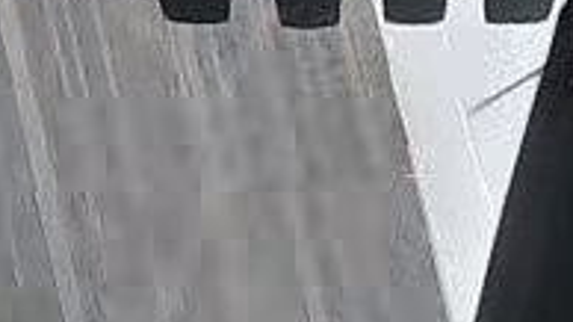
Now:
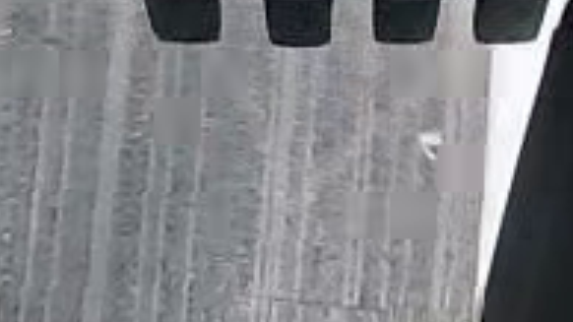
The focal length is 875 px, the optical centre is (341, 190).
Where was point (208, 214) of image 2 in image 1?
[143, 141]
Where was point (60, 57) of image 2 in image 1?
out of view
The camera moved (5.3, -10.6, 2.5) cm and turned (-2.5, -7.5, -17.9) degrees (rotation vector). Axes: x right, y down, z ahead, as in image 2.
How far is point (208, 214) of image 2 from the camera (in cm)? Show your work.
Match in image 1: (143, 141)
Lens distortion: small
With the camera's turn undone = (143, 141) rotated by (2.5, 7.5, 17.9) degrees = (288, 64)
Parallax in y = 64 - 214 = -150 px
Pixels from centre = 64 - 190 = -126 px
Depth = (focal length × move down - pixels from centre × move ahead) / parallax = (875 × (-10.6) - (-126) × 2.5) / (-150) = (-9275 - (-315)) / (-150) = -8960 / (-150) = 59.7 cm
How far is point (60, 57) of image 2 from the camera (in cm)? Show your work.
Match in image 1: out of view, so can't triangulate
Estimated depth ≈ 58.6 cm
